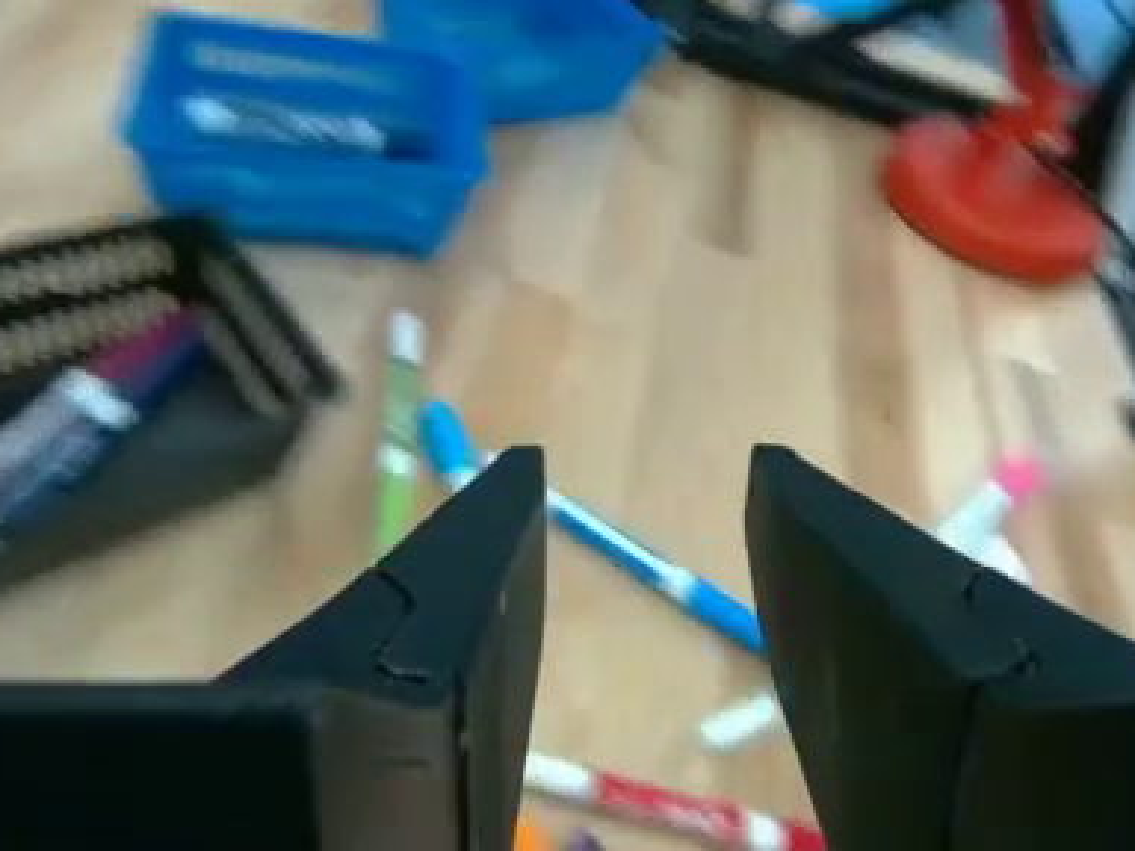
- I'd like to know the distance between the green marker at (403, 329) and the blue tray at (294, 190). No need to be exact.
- 8 centimetres.
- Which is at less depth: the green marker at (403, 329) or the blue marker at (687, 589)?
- The blue marker.
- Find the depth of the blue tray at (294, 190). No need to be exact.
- 41 centimetres.
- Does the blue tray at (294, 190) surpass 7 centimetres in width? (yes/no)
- Yes.
